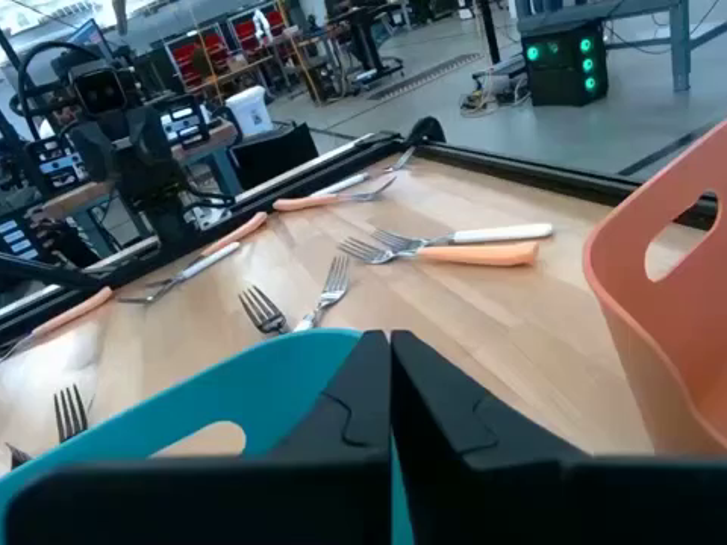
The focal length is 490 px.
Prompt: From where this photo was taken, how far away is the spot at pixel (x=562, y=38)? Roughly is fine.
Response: That's 3.2 m.

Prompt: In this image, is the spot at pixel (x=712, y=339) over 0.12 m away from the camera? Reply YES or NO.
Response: YES.

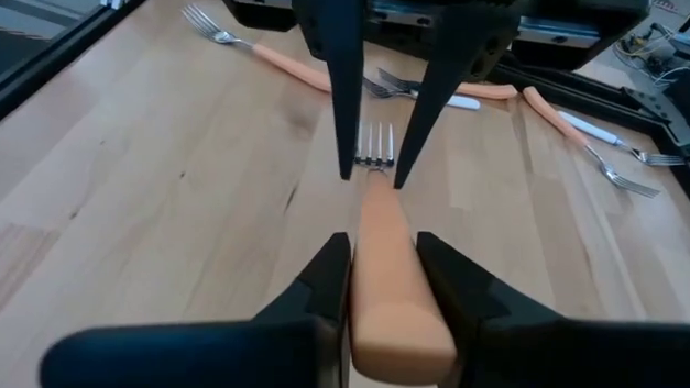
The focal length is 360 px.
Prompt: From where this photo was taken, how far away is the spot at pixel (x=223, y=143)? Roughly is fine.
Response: That's 0.3 m.

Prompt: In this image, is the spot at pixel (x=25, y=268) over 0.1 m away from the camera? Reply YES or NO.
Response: YES.

